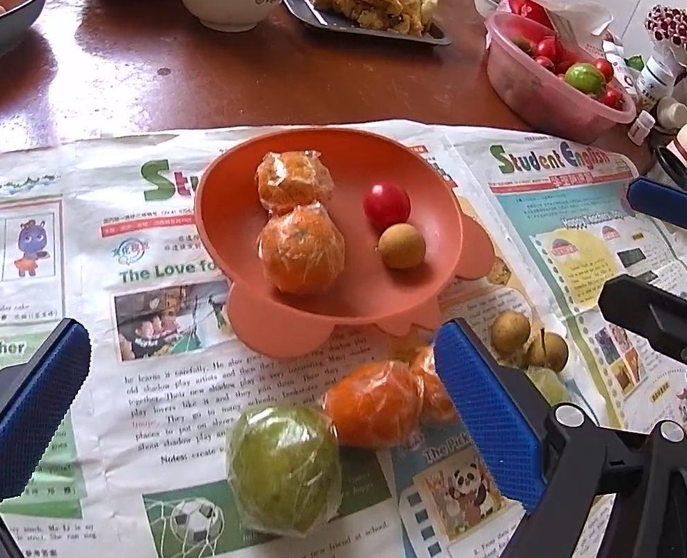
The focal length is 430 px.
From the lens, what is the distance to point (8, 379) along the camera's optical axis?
0.232 feet

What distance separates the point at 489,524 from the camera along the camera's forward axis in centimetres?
18.3

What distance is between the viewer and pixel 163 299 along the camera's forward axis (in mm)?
197

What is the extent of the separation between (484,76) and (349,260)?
1.168ft

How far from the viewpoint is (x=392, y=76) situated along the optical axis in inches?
15.30

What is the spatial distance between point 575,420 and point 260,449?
105 millimetres

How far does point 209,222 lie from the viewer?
20.4 centimetres

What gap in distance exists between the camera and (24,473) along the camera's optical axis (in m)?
0.063

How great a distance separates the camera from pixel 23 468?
6.3 centimetres

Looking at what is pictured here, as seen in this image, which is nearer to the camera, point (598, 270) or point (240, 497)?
point (240, 497)

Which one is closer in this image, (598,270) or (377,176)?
(377,176)

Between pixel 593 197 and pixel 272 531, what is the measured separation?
393mm

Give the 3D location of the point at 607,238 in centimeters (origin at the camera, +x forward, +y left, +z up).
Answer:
(34.1, -24.5, 2.5)

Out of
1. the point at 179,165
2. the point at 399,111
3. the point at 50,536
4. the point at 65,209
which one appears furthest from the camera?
the point at 399,111

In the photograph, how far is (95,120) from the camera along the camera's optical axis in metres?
0.250

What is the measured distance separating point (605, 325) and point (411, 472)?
19.7cm

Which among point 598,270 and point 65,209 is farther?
point 598,270

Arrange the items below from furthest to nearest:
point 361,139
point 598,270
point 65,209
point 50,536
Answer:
point 598,270 → point 361,139 → point 65,209 → point 50,536

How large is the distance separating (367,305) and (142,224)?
12.8cm

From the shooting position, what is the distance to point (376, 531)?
169 millimetres

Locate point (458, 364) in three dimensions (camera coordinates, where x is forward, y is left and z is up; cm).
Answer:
(10.8, -3.0, -2.3)

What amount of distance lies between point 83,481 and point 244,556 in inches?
2.86

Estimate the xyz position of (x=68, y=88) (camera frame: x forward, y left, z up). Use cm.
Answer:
(26.0, 21.1, 14.5)
